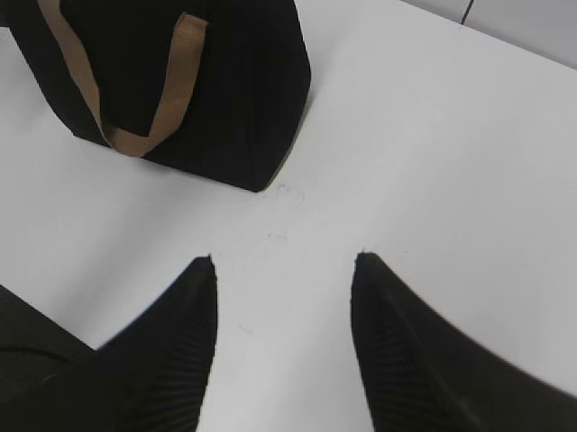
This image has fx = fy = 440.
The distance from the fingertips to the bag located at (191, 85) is 309mm.
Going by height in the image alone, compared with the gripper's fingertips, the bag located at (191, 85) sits higher.
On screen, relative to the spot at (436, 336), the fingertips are higher.
